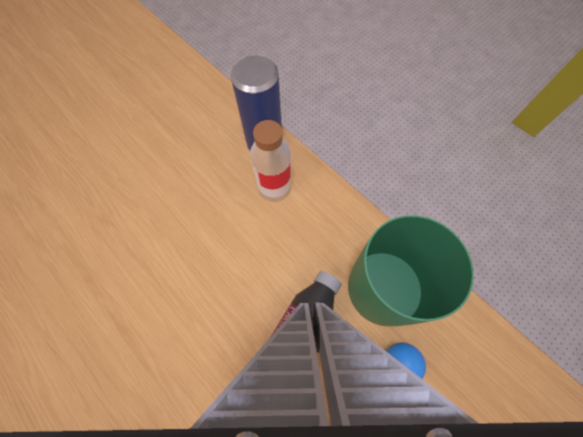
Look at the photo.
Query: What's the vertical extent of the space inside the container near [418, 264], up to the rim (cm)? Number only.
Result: 11.6
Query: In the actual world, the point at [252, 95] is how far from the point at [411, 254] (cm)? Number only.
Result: 25.6
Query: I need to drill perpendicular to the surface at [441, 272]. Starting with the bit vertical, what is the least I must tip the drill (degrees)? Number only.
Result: 89
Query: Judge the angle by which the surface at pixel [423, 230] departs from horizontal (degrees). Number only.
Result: 90
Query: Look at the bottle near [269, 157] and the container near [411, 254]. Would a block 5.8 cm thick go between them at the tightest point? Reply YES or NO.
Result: YES.
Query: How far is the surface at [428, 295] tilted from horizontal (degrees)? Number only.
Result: 87
